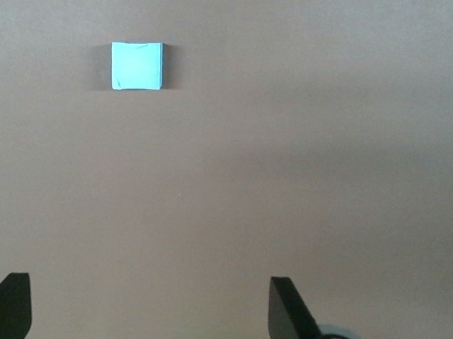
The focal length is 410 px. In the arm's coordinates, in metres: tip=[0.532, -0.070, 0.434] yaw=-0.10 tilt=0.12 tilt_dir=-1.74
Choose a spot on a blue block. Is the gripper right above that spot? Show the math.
Blue block: pixel (136, 61)
Where the gripper would land: (171, 129)
Error right in the picture ≈ -0.041 m
Error up in the picture ≈ 0.097 m
Picture right, in the arm's axes = (cos(yaw), sin(yaw)) = (cos(-0.10), sin(-0.10)) = (0.995, -0.100)
Picture up, in the arm's axes = (-sin(yaw), cos(yaw)) = (0.100, 0.995)
Move = error right · picture right + error up · picture up = -0.041 · (0.995, -0.100) + 0.097 · (0.100, 0.995) = (-0.031, 0.101) m
New position = tip + move = (0.532, -0.070) + (-0.031, 0.101) = (0.501, 0.031) m
Length of the move = √((-0.031)² + 0.101²) = 0.106 m
Lined up (within 0.02 m)? 0.106 ≥ 0.02, so no
